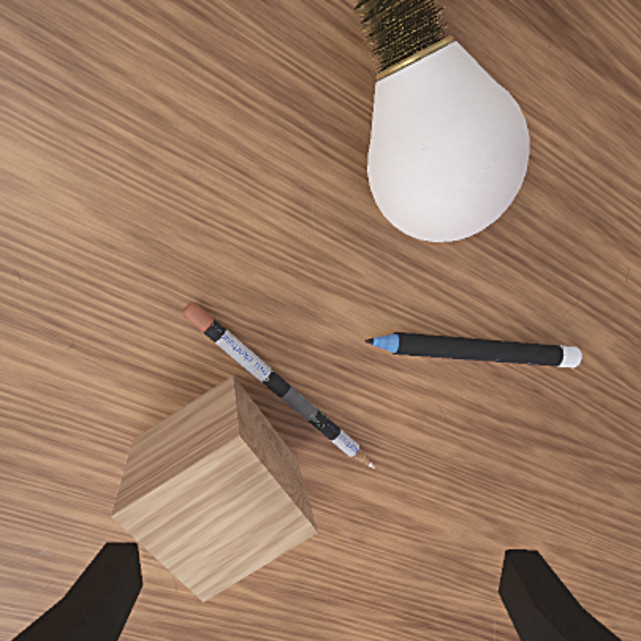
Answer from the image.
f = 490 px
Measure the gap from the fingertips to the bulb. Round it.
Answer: 13 cm
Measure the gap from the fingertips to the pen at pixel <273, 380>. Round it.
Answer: 10 cm
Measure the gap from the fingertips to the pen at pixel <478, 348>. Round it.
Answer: 14 cm
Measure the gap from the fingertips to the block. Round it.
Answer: 6 cm
